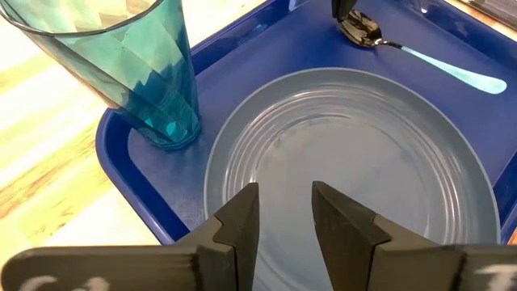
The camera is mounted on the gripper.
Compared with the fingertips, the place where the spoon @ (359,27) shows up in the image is higher.
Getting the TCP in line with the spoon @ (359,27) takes 11.7 centimeters to the right and 8.7 centimeters up.
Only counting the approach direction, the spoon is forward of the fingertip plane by 27.2 centimeters.
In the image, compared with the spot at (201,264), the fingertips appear higher.
